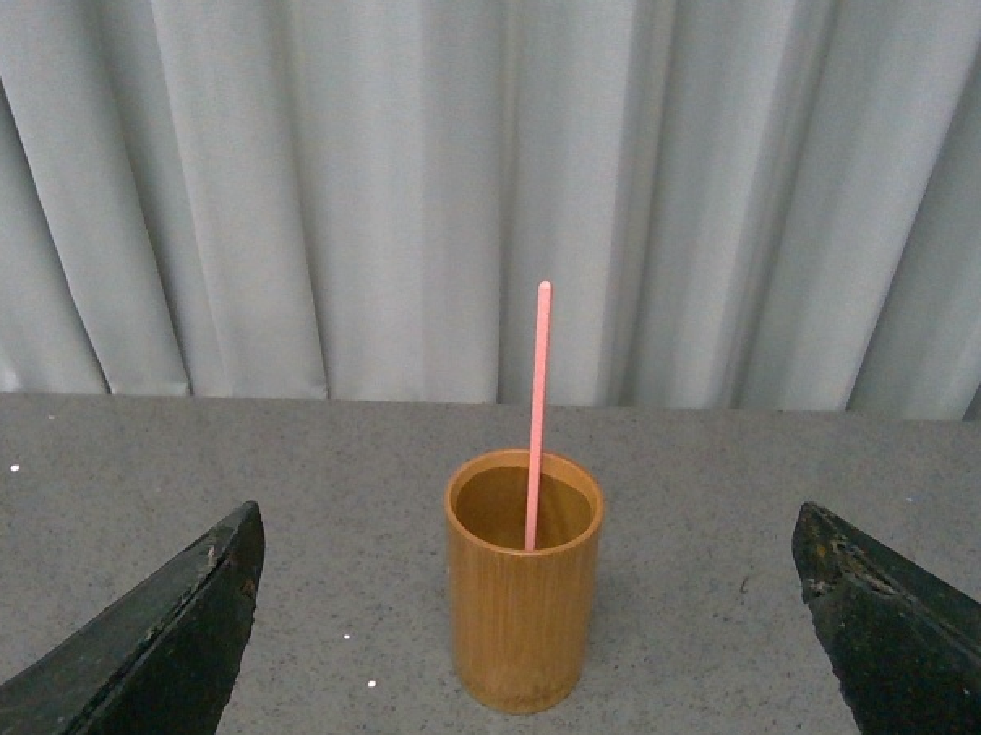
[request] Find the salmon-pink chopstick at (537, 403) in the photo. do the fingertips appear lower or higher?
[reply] lower
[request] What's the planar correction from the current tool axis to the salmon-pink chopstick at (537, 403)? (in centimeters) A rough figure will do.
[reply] right: 3; down: 12
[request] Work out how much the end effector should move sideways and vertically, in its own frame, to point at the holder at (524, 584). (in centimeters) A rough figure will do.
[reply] right: 2; down: 18
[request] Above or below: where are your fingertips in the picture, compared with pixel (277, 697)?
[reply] above
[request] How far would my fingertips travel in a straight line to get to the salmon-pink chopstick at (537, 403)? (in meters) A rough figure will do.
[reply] 0.26
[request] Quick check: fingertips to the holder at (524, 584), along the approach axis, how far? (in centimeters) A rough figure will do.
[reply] 14
